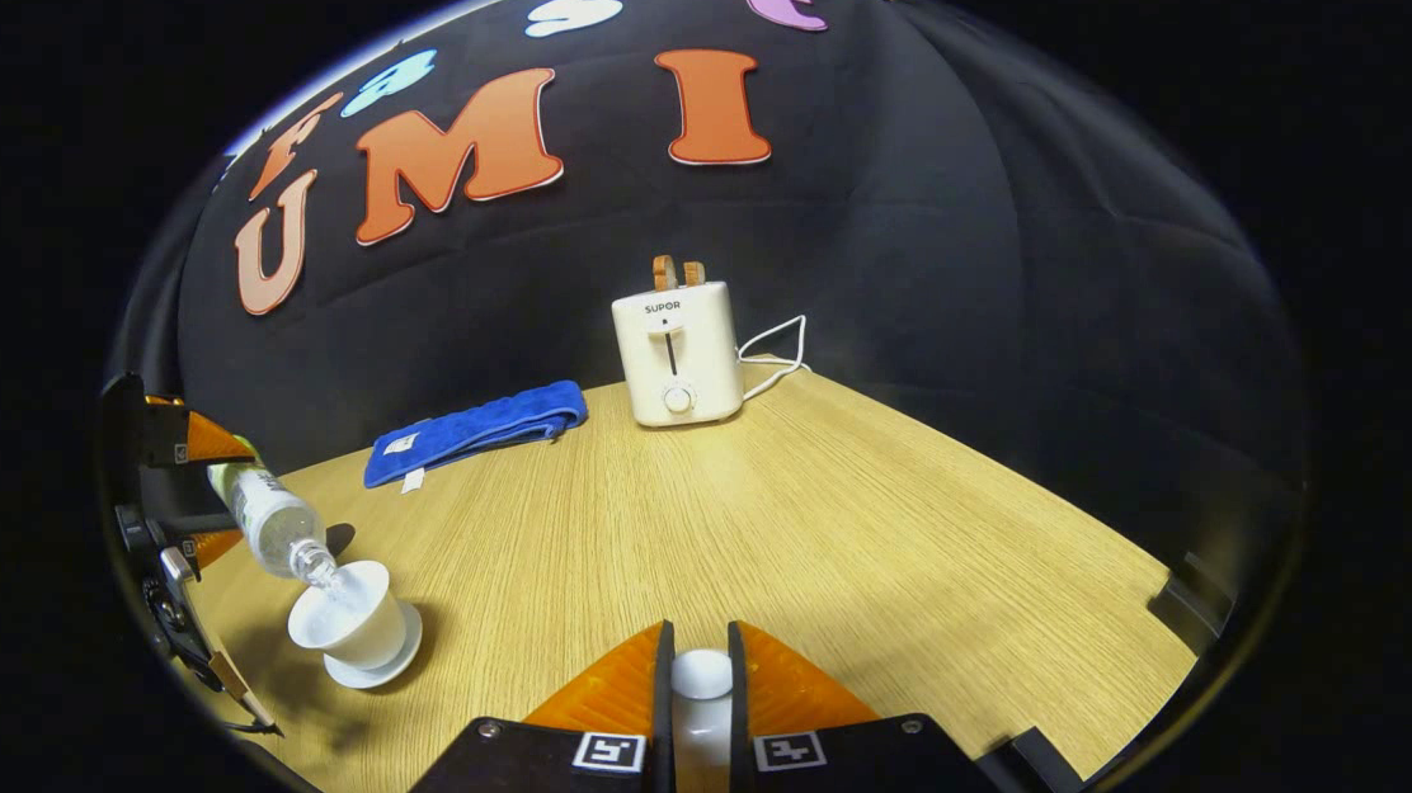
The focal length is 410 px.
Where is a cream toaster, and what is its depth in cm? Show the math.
Location: (677, 352)
Opposite edges: (619, 350), (734, 332)
Size in the image = sqrt((734 - 619)^2 + (350 - 332)^2) = 116 px
Physical size: about 12.9 cm
Distance = focal length * physical size / size in the image = 410 * 12.9 / 116 = 45.6 cm
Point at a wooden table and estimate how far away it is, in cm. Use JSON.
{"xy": [845, 542], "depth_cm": 22.9}
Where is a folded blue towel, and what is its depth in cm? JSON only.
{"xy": [476, 429], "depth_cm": 50.4}
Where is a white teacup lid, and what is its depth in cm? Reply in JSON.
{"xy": [702, 679], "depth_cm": 11.0}
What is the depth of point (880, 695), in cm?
12.5
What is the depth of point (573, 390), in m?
0.644
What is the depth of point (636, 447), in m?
0.434
